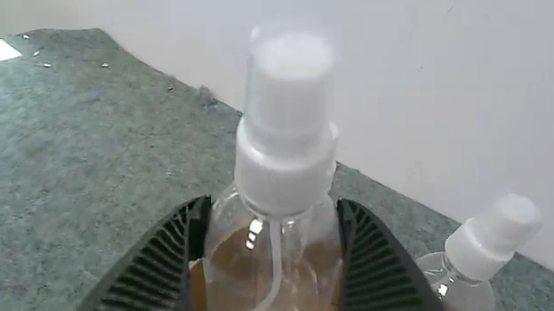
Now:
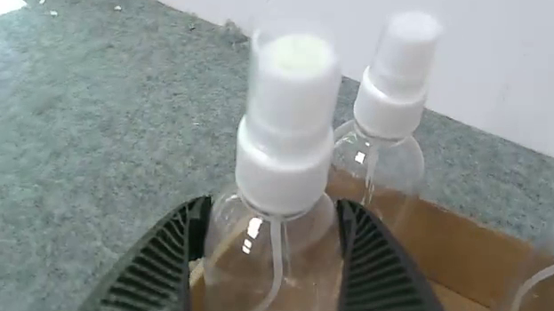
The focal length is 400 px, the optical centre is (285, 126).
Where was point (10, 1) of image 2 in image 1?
[6, 51]
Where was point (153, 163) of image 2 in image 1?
[129, 204]
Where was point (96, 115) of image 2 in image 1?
[82, 159]
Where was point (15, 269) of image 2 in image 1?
[10, 284]
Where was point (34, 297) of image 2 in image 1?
[26, 307]
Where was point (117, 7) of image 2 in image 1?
[105, 64]
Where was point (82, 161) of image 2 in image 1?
[68, 198]
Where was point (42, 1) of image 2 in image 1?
[36, 53]
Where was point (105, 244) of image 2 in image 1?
[86, 269]
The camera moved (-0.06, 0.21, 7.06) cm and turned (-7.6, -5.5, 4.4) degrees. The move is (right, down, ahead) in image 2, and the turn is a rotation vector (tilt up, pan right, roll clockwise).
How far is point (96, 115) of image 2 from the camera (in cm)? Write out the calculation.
Match in image 1: (82, 159)
Lens distortion: small
With the camera's turn undone = (82, 159) rotated by (7.6, 5.5, -4.4) degrees = (130, 119)
Shift in x = 130 - 96 = 34 px
Pixels from centre = 130 - 285 = -155 px
Depth = (focal length · move right - pixels from centre · move ahead) / shift = (400 · (-0.06) - (-155) · 7.06) / 34 = (-24 - (-1094.3)) / 34 = 1070.3 / 34 = 31.5 cm
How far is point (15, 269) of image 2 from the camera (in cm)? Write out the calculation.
Match in image 1: (10, 284)
Lens distortion: small
With the camera's turn undone = (10, 284) rotated by (7.6, 5.5, -4.4) degrees = (83, 236)
Shift in x = 83 - 15 = 68 px
Pixels from centre = 83 - 285 = -202 px
Depth = (focal length · move right - pixels from centre · move ahead) / shift = (400 · (-0.06) - (-202) · 7.06) / 68 = (-24 - (-1426.12)) / 68 = 1402.12 / 68 = 20.6 cm
